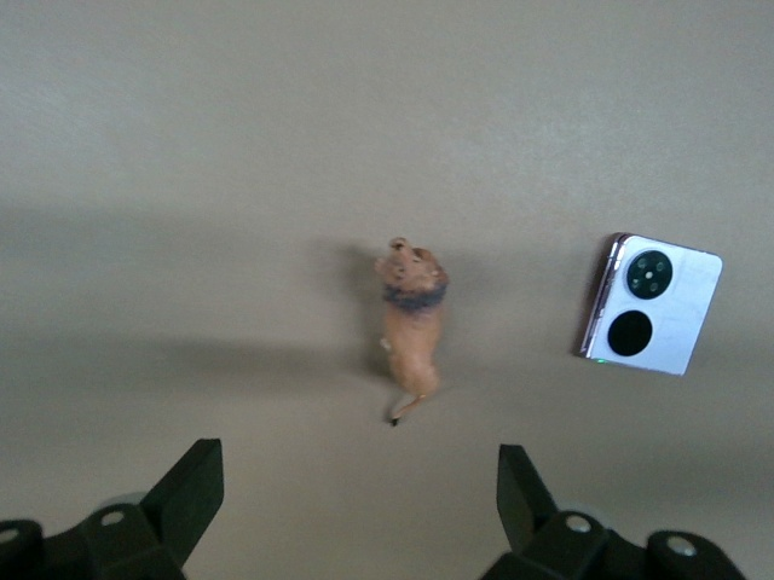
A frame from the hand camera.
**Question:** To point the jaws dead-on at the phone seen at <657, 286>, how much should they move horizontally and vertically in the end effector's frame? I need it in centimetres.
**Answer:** It's 18.2 centimetres right and 5.5 centimetres up.

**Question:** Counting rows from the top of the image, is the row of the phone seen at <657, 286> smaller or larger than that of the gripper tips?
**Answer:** The row number is smaller for the phone seen at <657, 286>.

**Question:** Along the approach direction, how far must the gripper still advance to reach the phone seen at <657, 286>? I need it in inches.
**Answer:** I'd say 5.6 inches.

